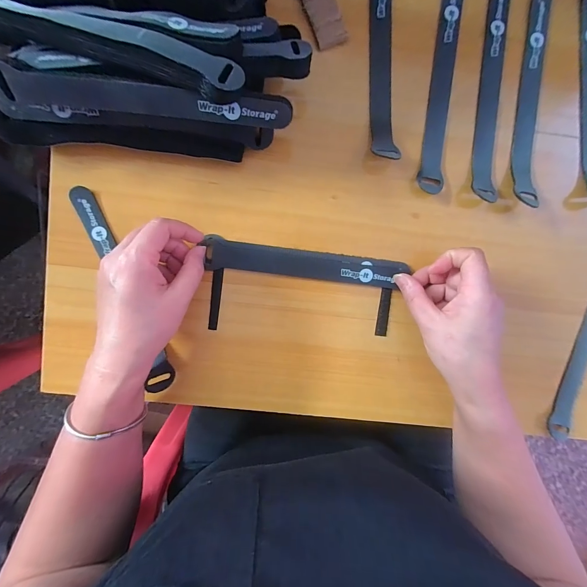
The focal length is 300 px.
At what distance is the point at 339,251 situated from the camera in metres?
0.28

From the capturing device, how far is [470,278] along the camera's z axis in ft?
0.77

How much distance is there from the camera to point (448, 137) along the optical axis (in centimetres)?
27.3

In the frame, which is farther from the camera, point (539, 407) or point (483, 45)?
point (539, 407)

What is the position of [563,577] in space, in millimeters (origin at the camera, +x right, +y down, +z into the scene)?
(227, 237, 257)

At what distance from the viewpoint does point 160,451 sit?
0.38m

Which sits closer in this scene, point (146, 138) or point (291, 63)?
point (291, 63)

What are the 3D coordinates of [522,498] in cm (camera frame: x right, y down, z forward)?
(19.1, 16.9, 25.1)

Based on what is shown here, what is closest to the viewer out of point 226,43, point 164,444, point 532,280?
point 226,43

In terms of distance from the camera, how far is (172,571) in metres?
0.16

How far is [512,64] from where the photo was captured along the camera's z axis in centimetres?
27.0

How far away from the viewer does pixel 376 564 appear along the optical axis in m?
0.18

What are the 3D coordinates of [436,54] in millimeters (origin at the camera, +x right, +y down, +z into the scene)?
(137, -230, 267)

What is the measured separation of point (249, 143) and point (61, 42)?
0.460 feet

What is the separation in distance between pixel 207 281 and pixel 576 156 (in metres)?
0.39

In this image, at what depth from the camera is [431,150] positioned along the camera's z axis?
27.3 centimetres

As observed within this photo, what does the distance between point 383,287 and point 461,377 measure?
0.10 m

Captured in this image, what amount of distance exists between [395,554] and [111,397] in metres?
0.21

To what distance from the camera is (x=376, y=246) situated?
0.28 meters

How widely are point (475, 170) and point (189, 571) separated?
1.202ft

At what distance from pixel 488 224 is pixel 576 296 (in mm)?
121

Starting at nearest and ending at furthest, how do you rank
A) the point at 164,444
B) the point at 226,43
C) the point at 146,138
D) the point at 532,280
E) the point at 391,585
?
the point at 391,585, the point at 226,43, the point at 146,138, the point at 532,280, the point at 164,444

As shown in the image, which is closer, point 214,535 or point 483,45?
point 214,535
